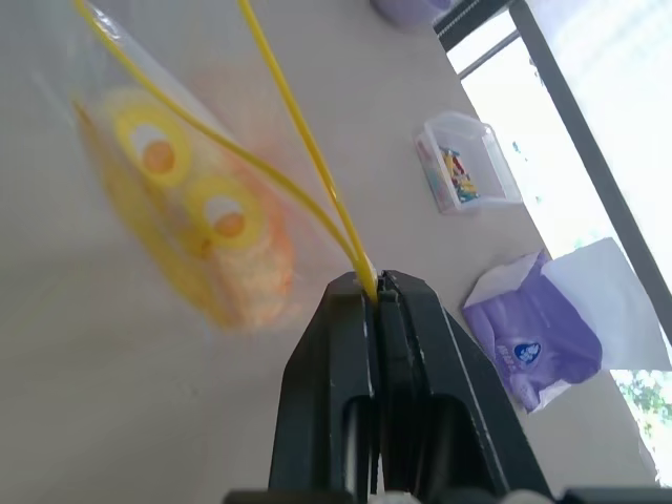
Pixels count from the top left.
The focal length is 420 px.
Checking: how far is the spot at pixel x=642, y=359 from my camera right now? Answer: 36.7 cm
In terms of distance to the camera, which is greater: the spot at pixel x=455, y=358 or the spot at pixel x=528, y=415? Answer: the spot at pixel x=528, y=415
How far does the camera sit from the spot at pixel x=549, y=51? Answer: 76.8 cm
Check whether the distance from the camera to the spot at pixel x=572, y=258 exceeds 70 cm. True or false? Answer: false
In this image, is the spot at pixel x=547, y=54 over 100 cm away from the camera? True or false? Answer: false
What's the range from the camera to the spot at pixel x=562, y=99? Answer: 76.0 cm
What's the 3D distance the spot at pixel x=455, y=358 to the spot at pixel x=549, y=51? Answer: 89.5 cm
